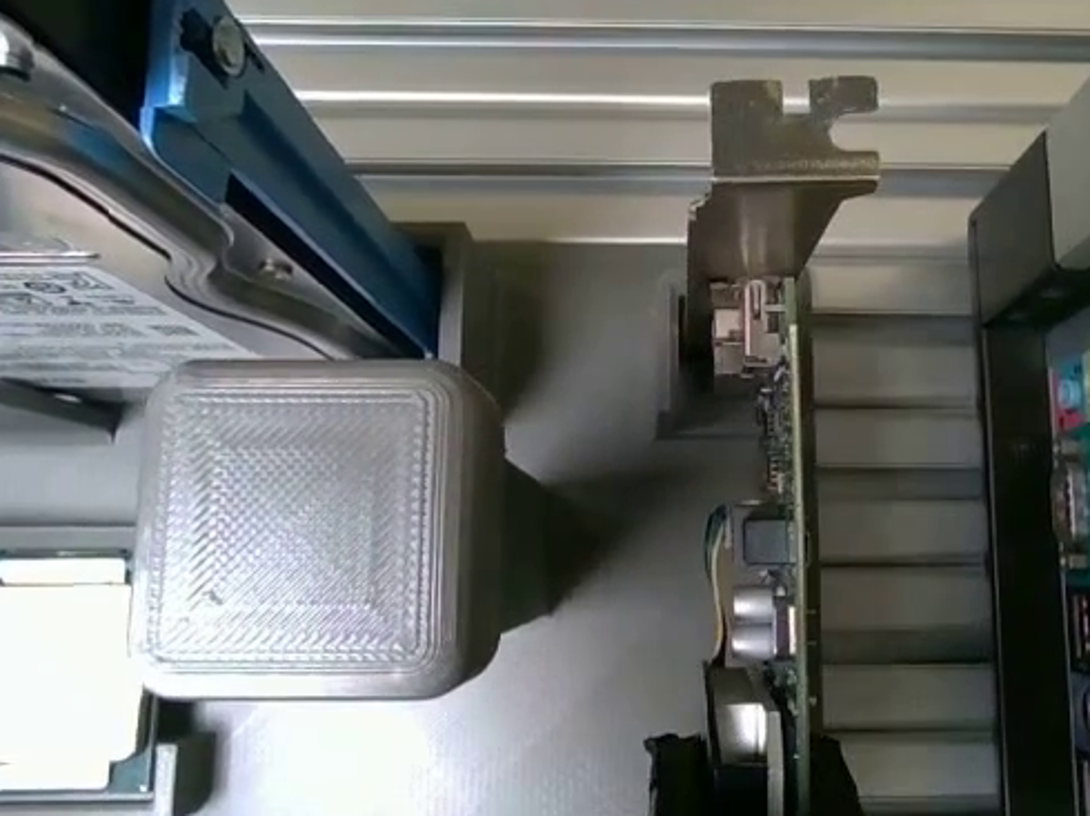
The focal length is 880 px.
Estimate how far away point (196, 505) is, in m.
0.071
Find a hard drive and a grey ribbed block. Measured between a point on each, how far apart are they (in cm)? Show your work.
Hard drive: at (78, 272), depth ≈ 11.8 cm
Grey ribbed block: at (301, 528), depth ≈ 7.1 cm
Gap in the image plane ≈ 5.9 cm
Depth gap = 11.8 - 7.1 = 4.7 cm
Straight-line distance = √(gap in the image plane² + depth gap²) = √(5.9² + 4.7²) = 7.5 cm
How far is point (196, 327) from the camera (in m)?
0.145
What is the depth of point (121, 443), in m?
0.212
